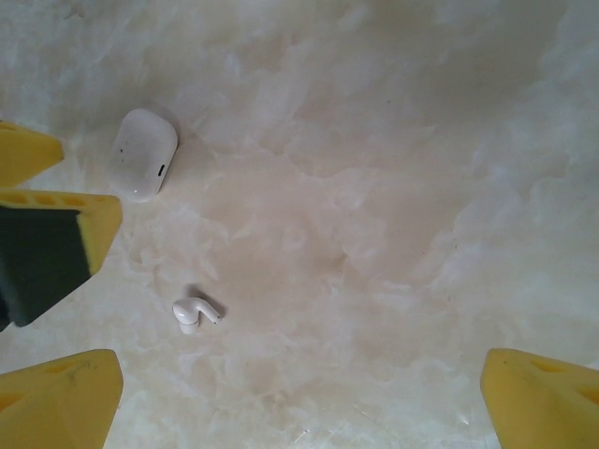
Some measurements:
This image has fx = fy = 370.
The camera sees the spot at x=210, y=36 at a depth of 9.5 in.
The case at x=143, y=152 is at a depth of 9.6 in.
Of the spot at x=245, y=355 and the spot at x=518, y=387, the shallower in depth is the spot at x=518, y=387.
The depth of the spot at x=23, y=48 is 13.5 in.
